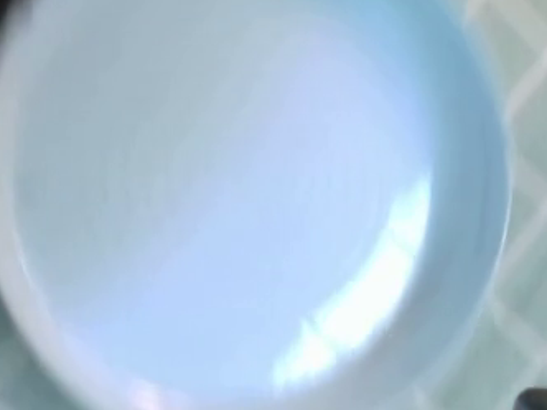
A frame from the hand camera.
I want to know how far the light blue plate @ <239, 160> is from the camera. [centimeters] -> 35.6 cm
